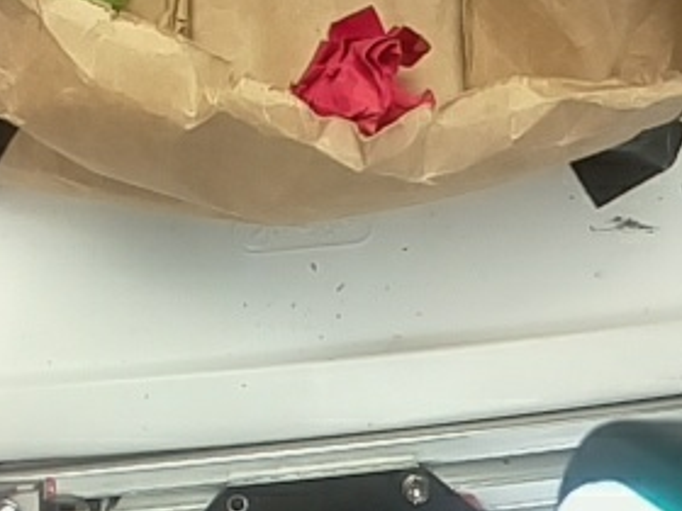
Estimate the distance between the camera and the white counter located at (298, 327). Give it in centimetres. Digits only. 28.9
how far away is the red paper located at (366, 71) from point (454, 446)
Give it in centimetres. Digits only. 13.2
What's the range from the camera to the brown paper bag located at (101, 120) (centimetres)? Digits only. 17.4
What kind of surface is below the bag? A smooth white surface
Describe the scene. A crumpled red item, like paper or cloth, sits inside a brown paper bag at the top of the view. Below the bag is a white surface scattered with dark specks. Metal and black hardware runs along the bottom edge.
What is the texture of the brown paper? Creased and wrinkled
